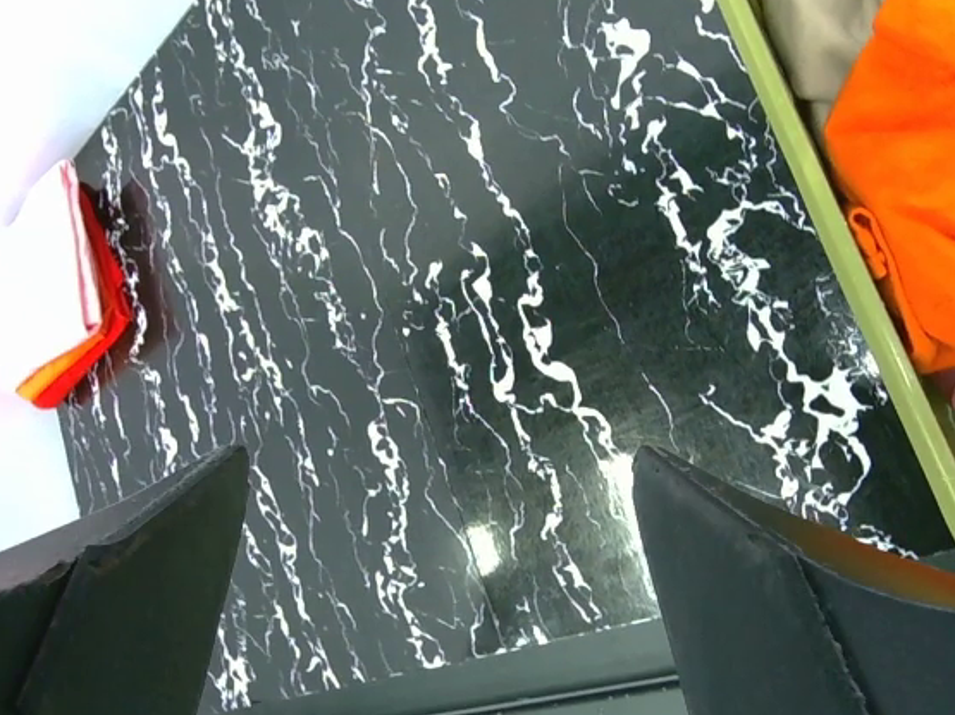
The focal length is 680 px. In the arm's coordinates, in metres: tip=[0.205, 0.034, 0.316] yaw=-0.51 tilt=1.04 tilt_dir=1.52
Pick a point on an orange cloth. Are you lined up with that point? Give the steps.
Orange cloth: pixel (907, 129)
Spot straight below the gripper: (753, 409)
Error right in the image ≈ 0.083 m
Error up in the image ≈ 0.102 m
Image right, in the arm's axes = (cos(yaw), sin(yaw)) = (cos(-0.51), sin(-0.51)) = (0.873, -0.488)
Image up, in the arm's axes = (-sin(yaw), cos(yaw)) = (0.488, 0.873)
Move = error right · image right + error up · image up = 0.083 · (0.873, -0.488) + 0.102 · (0.488, 0.873) = (0.122, 0.049) m
New position = tip + move = (0.205, 0.034) + (0.122, 0.049) = (0.327, 0.083) m
Distance to move = √(0.122² + 0.049²) = 0.131 m
Lined up (within 0.02 m)? 0.131 ≥ 0.02, so no
